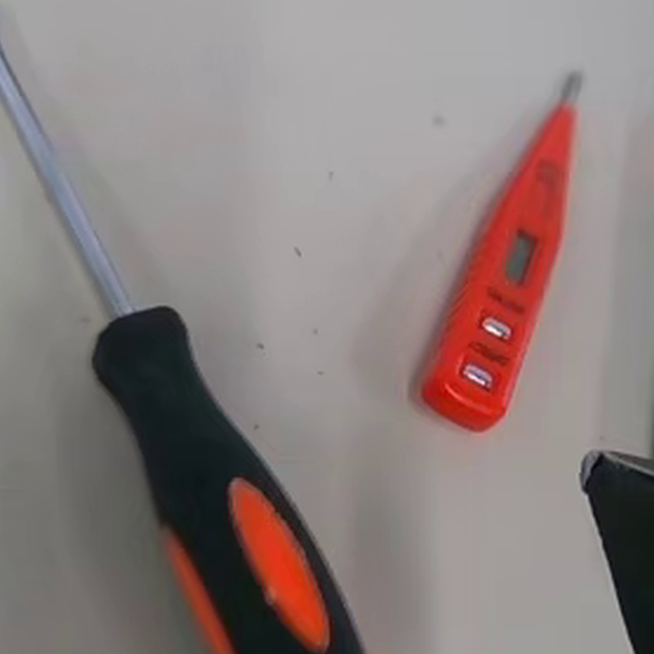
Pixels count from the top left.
Question: depth from camera for the orange tester screwdriver at x=474, y=365
Answer in cm. Round it.
Answer: 19

Question: Let me know whether the orange tester screwdriver at x=474, y=365 exceeds 3cm in width.
Answer: No.

